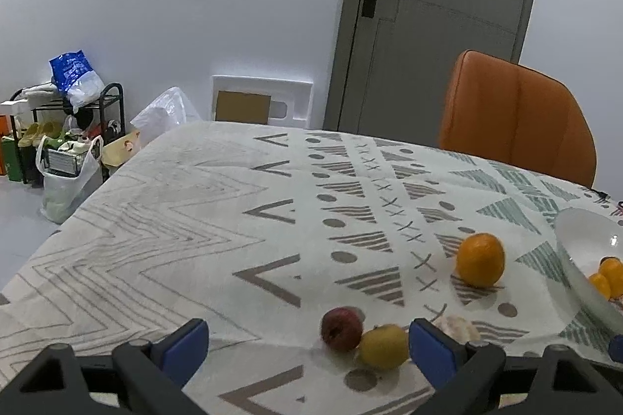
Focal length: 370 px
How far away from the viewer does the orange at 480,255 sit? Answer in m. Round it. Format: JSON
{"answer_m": 0.25}

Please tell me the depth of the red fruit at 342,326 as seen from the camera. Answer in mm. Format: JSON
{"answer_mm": 194}

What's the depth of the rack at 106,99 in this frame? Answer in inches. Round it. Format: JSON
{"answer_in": 58}

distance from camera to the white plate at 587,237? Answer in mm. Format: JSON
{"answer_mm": 314}

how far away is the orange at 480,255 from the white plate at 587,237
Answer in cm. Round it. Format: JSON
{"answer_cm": 19}

